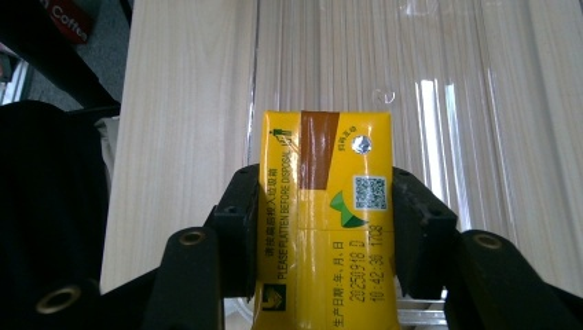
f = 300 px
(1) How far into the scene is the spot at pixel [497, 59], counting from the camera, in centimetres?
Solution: 21.6 cm.
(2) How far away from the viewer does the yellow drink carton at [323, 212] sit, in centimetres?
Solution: 7.2 cm.
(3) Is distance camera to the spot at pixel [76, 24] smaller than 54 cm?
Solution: No.
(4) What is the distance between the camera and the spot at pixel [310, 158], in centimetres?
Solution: 7.6 cm.
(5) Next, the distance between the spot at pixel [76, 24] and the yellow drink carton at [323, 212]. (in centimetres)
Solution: 126.7 cm.
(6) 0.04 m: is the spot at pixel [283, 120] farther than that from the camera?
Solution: Yes.
